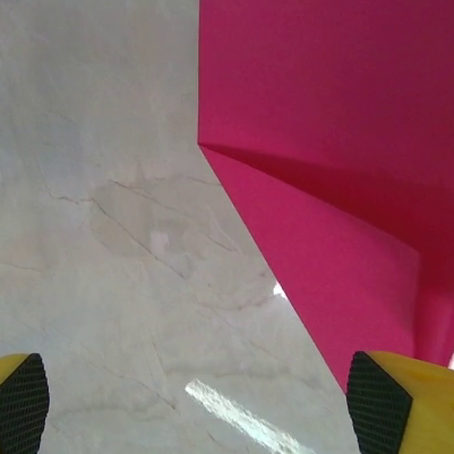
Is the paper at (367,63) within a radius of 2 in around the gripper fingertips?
no

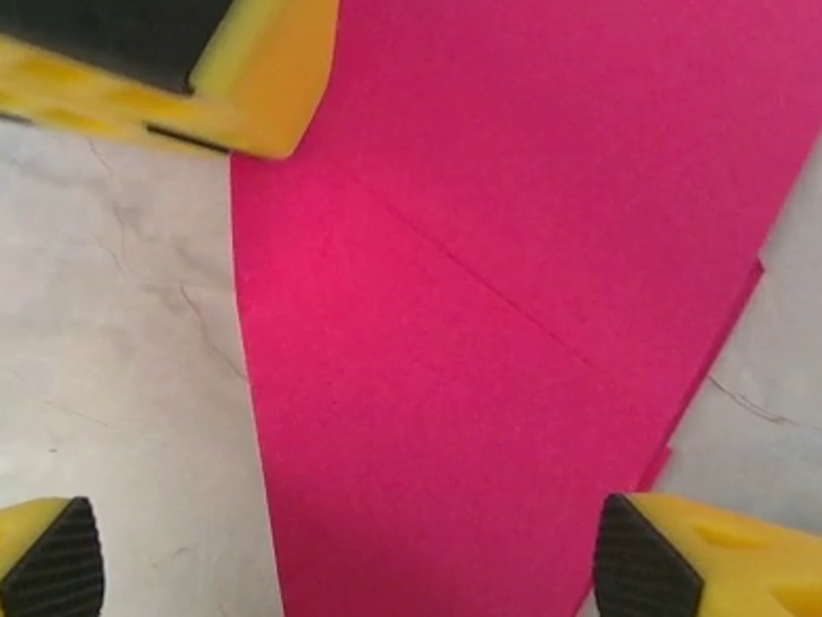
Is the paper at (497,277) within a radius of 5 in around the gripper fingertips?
yes

